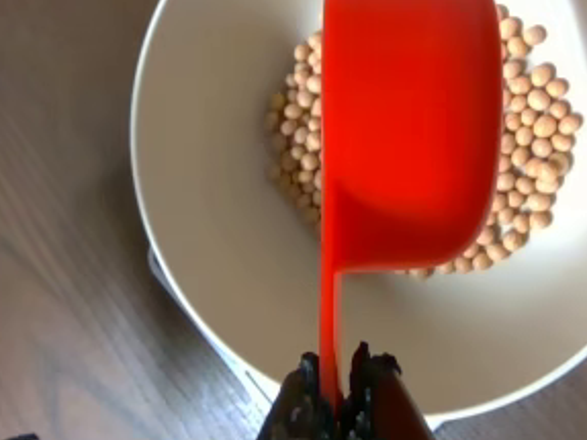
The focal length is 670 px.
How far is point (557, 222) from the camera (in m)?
0.228
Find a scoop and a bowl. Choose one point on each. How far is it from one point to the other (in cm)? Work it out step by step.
Scoop: pixel (414, 39), depth ≈ 9.5 cm
Bowl: pixel (489, 330), depth ≈ 21.1 cm
Offset across the image ≈ 7.9 cm
Depth offset = 21.1 - 9.5 = 11.6 cm
Distance = √(offset across the image² + depth offset²) = √(7.9² + 11.6²) = 14.0 cm
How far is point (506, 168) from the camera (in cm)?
23.4
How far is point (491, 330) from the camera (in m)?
0.210
